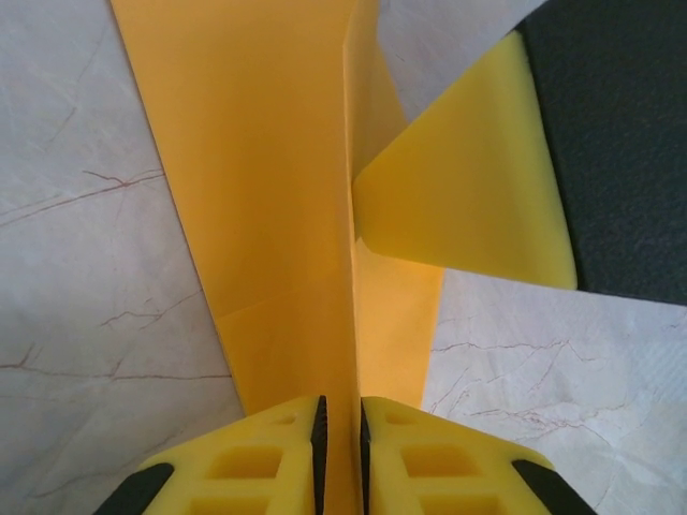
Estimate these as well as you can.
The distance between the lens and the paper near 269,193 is 11.0cm.
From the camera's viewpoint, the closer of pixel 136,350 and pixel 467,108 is pixel 467,108.
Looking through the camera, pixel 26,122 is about 8.1cm away.
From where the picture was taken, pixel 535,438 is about 16.6cm away.
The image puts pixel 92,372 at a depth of 7.9cm.
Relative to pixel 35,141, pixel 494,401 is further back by 7.3cm.
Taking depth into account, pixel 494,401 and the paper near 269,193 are 11.2cm apart.
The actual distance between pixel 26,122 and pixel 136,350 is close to 4.9cm.
